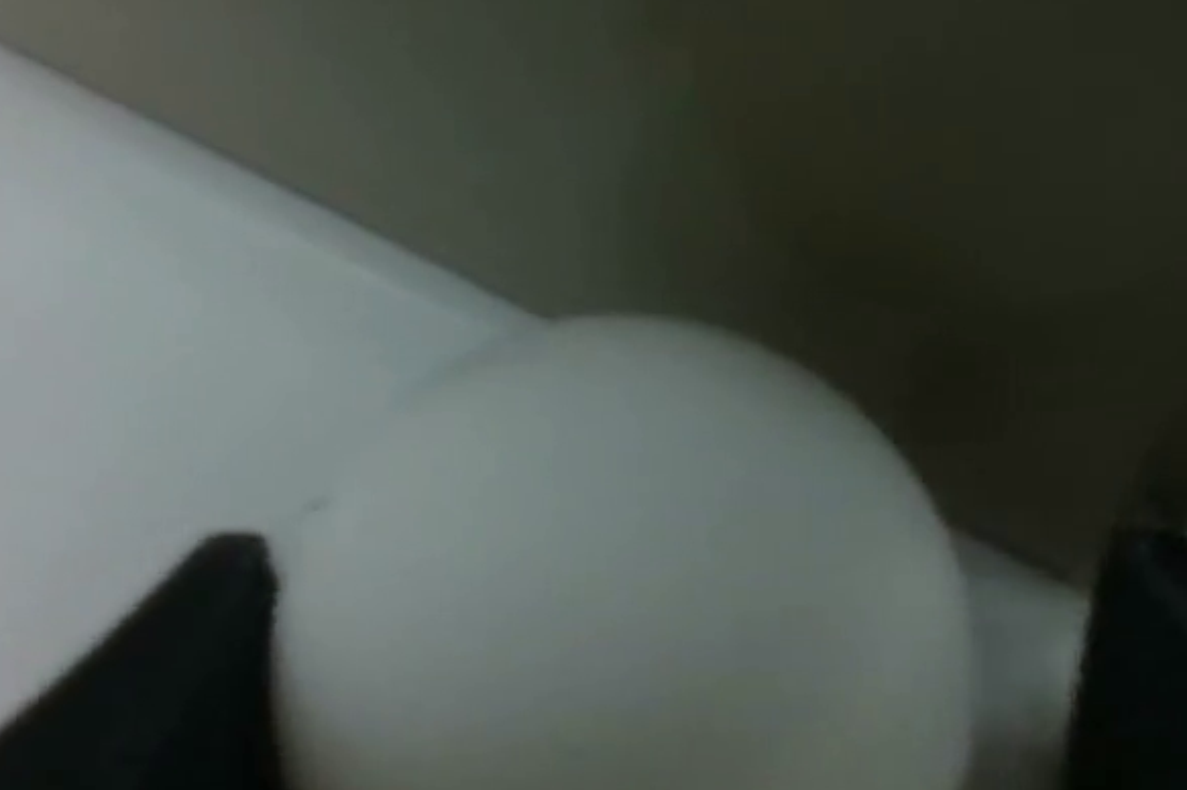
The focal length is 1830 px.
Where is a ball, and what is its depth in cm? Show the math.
Pixel: (626, 654)
Edges: (277, 626), (968, 626)
Size in pixels = 968 - 277 = 691 px
True size: about 3.9 cm
Distance from the camera = focal length * true size / size in pixels = 1830 * 3.9 / 691 = 10.3 cm
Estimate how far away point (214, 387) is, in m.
0.15
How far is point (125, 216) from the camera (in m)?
0.16
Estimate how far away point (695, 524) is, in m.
0.10
